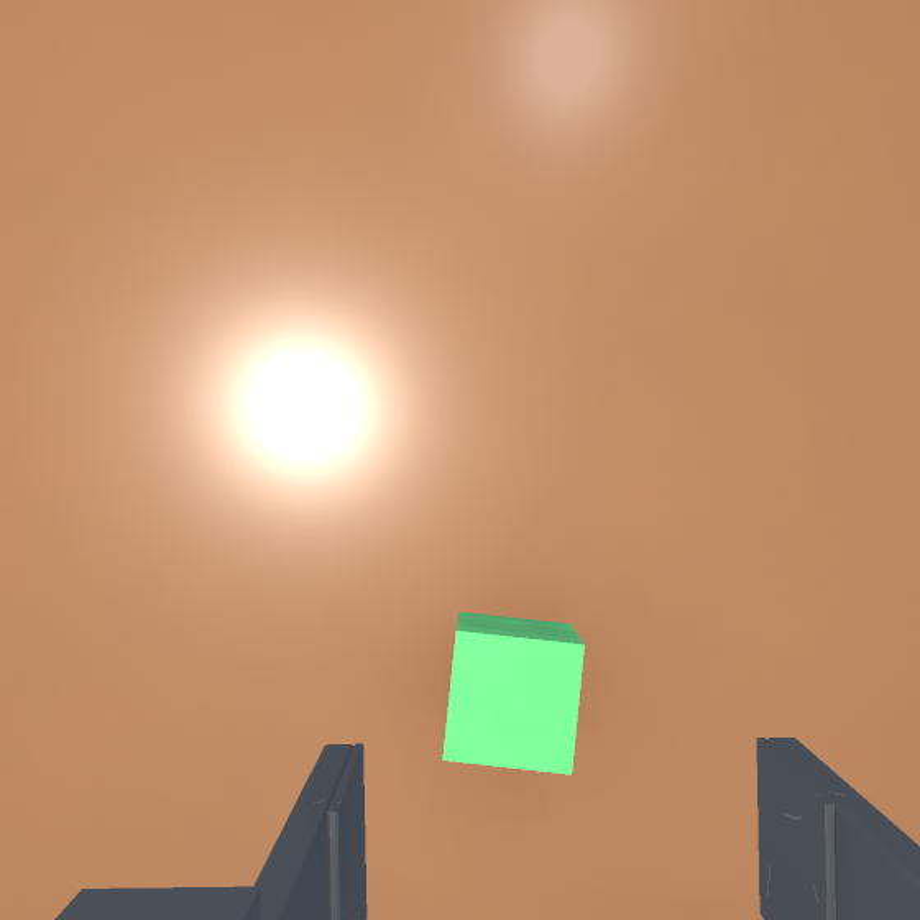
Along the tool's pointing axis, how far past the tip is the spot at (x=196, y=163)?
Answer:
Around 113 millimetres
by how far is the spot at (x=222, y=505) above or below the gripper axis in the wrist cam image
Answer:
Up by 37 millimetres
Is the spot at (x=132, y=432) leftwards compared to the claw? True or false?
Answer:
True
